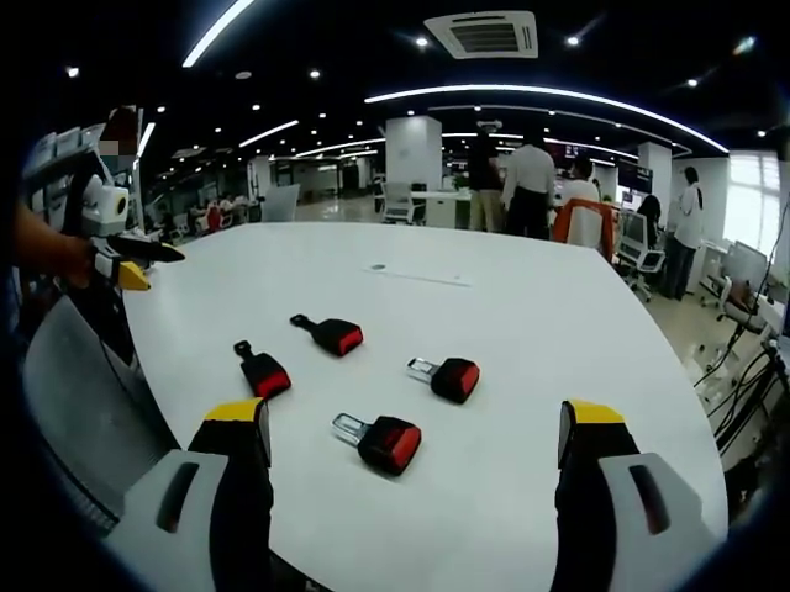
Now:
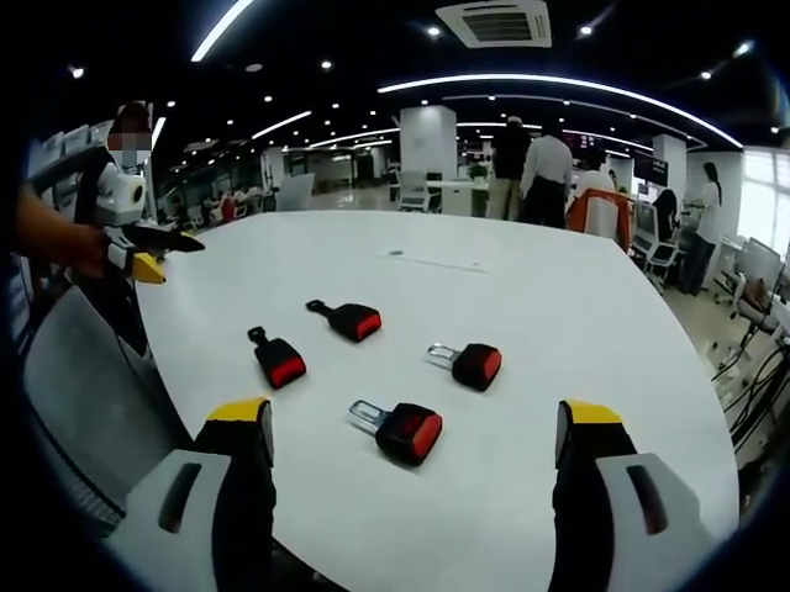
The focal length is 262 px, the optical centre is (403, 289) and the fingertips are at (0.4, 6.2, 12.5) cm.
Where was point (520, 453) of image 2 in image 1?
[499, 462]
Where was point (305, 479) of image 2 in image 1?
[293, 489]
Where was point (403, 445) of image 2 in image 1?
[383, 456]
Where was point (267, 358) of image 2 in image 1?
[252, 372]
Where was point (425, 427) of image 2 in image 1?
[404, 439]
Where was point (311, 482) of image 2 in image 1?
[298, 491]
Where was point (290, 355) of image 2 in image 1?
[275, 370]
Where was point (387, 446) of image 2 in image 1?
[369, 457]
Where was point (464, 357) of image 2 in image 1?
[443, 371]
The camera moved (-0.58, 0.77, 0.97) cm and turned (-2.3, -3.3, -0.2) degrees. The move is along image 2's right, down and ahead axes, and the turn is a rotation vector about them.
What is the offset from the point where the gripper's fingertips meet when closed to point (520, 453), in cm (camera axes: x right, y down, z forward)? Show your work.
Match in image 1: (499, 462)
Lens distortion: too large to triangulate
Depth by eye ≈ 19.2 cm
Right of the camera ≈ 11.0 cm
Down from the camera ≈ 15.3 cm
From the fingertips = (right, down, depth) - fingertips = (11.0, 15.3, 19.2) - (0.4, 6.2, 12.5) = (10.6, 9.1, 6.7) cm
Between the fingers? no
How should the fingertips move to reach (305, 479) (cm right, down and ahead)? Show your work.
Match in image 1: (293, 489)
Lens distortion: too large to triangulate
Depth by eye ≈ 17.4 cm
Right of the camera ≈ -8.6 cm
Down from the camera ≈ 16.7 cm
From the fingertips = (right, down, depth) - fingertips = (-8.6, 16.7, 17.4) - (0.4, 6.2, 12.5) = (-9.0, 10.5, 4.9) cm
Between the fingers? no
